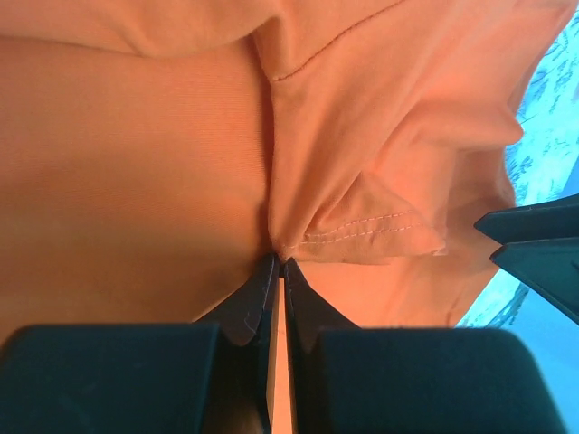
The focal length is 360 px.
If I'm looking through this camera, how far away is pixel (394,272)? Around 23.1 centimetres
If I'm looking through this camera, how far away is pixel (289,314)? Around 8.5 centimetres
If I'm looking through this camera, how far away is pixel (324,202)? Around 13.0 centimetres
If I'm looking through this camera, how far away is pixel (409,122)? Around 15.3 centimetres
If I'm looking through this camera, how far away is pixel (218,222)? Around 12.2 centimetres
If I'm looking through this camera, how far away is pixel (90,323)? Around 10.6 centimetres
